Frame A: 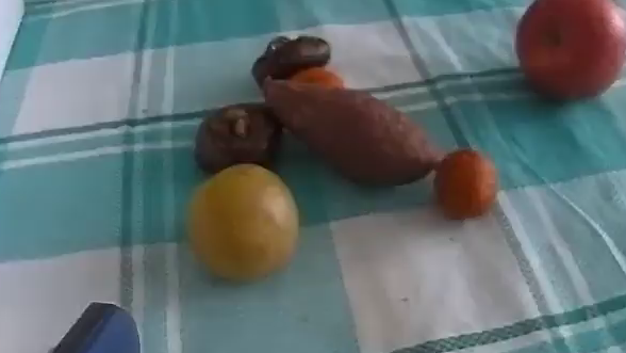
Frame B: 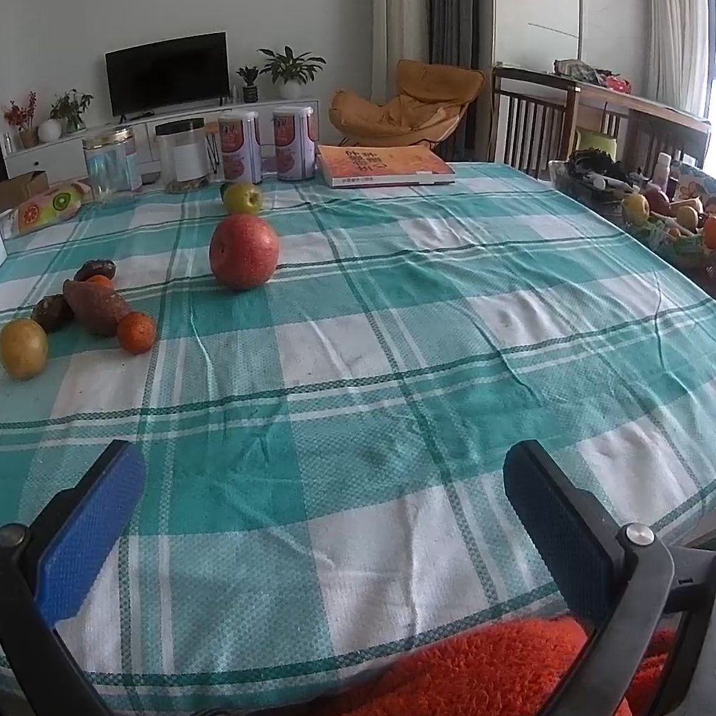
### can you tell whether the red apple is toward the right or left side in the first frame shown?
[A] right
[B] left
[A]

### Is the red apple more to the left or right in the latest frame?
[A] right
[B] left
[B]

